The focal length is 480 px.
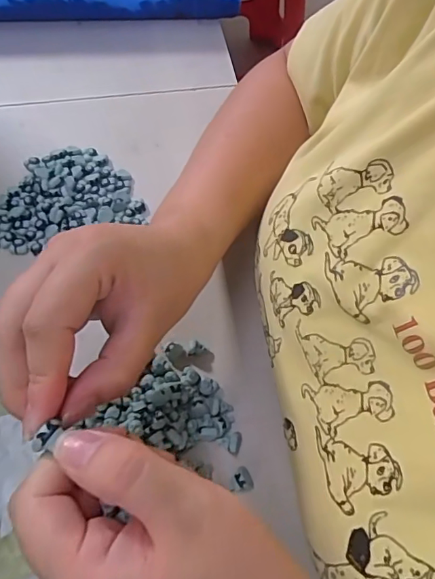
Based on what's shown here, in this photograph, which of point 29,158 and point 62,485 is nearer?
point 62,485

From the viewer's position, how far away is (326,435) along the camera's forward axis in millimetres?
230

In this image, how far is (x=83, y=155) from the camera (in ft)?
1.305

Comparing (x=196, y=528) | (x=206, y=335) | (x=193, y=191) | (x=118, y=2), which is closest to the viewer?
(x=196, y=528)

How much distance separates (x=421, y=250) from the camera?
0.637 feet

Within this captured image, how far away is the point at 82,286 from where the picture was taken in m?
0.199

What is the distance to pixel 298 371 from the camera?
0.248 meters

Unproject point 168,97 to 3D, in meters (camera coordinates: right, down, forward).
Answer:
(-0.045, -0.185, 0.433)

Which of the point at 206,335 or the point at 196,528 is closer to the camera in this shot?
the point at 196,528

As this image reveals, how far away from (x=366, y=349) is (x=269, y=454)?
0.386ft

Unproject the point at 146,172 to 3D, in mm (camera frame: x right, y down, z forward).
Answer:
(-57, -101, 394)

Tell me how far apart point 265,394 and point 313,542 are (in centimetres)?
10.4

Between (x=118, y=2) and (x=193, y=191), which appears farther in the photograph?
(x=118, y=2)

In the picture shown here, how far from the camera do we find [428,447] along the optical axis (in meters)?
0.190

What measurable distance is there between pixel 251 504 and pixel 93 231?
0.183 m

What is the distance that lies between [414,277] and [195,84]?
32.6 centimetres

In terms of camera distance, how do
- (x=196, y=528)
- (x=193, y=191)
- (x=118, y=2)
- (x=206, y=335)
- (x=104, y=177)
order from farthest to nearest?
(x=118, y=2) > (x=104, y=177) > (x=206, y=335) > (x=193, y=191) > (x=196, y=528)

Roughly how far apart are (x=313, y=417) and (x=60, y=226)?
23.3 centimetres

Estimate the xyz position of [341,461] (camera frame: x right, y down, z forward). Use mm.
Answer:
(56, 73, 221)

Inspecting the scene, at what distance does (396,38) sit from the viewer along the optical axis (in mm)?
219

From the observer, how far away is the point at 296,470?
24.9 centimetres

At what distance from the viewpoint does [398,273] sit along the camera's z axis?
0.203 m

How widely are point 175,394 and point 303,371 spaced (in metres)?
0.094
